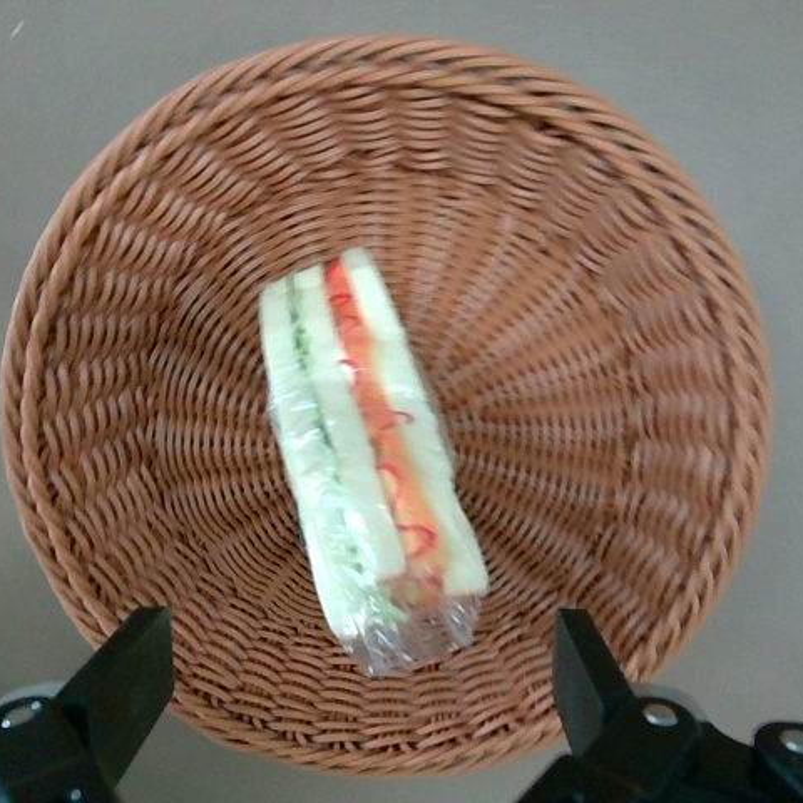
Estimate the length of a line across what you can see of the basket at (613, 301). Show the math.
Actual span ≈ 29.1 cm
Opposite edges: (0, 404), (770, 404)
Span in the image = 770 − 0 = 770 px
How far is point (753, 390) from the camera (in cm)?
24.4
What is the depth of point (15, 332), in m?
0.239
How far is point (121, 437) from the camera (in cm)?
28.3
